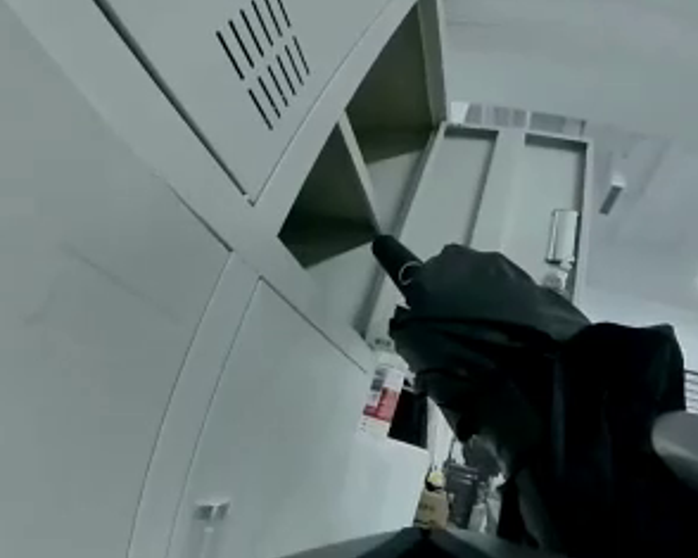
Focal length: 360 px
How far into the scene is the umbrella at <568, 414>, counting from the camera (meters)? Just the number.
0.103
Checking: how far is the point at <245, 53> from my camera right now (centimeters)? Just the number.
18.2
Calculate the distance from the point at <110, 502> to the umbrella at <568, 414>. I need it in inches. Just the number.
7.8
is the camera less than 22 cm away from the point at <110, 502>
Yep.
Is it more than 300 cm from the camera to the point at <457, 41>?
Nope.
